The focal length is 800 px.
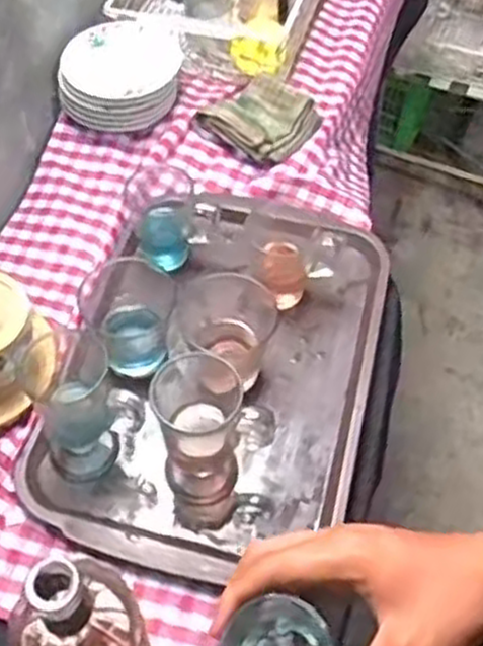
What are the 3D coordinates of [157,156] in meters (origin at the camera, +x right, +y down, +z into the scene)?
(-0.104, -0.205, 0.964)

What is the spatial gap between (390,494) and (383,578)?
121.4 cm

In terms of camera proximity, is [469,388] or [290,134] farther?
[469,388]

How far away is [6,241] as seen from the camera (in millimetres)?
937

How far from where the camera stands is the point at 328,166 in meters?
0.983

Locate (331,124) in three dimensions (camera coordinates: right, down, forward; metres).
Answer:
(0.116, -0.256, 1.013)

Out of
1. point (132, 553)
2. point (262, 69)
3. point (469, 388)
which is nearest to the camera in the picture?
point (132, 553)

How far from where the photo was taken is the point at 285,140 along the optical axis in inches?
37.42

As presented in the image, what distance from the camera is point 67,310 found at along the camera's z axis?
2.898ft

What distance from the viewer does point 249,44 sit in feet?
3.254

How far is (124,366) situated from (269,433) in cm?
19.0

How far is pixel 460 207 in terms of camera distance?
1.992 metres

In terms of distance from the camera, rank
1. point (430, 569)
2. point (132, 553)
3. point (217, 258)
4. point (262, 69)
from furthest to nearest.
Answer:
point (262, 69) → point (217, 258) → point (132, 553) → point (430, 569)

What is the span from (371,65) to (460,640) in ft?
3.006

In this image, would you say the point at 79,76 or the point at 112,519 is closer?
the point at 112,519

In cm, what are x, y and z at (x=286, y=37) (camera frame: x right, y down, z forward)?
(6.0, -38.4, 104.4)

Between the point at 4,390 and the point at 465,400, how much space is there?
113.6 cm

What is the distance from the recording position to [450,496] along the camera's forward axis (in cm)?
159.2

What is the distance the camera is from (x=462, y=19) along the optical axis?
1693 mm

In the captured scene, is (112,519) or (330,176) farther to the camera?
(330,176)

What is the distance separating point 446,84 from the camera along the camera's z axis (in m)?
1.646

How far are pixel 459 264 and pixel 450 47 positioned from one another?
572 mm

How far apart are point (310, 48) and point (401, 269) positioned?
0.938 meters
